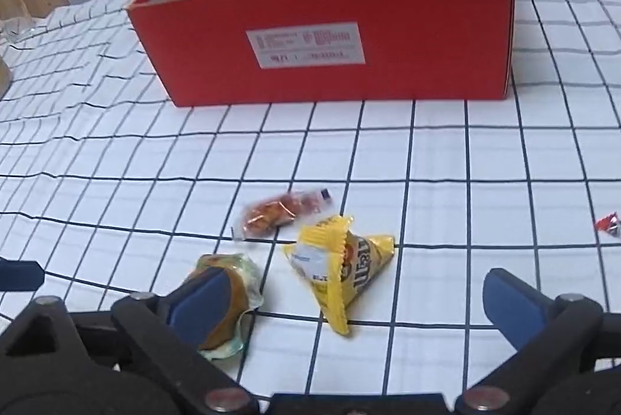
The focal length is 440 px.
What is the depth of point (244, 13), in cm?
27.5
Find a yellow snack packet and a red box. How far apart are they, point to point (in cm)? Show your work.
Yellow snack packet: at (330, 257), depth ≈ 20.4 cm
Red box: at (409, 33), depth ≈ 27.0 cm
Difference across the image ≈ 13.6 cm
Depth difference = 27.0 − 20.4 = 6.6 cm
Total distance = √(difference across the image² + depth difference²) = √(13.6² + 6.6²) = 15.1 cm
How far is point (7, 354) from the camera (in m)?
0.058
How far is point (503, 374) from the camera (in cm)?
6.3
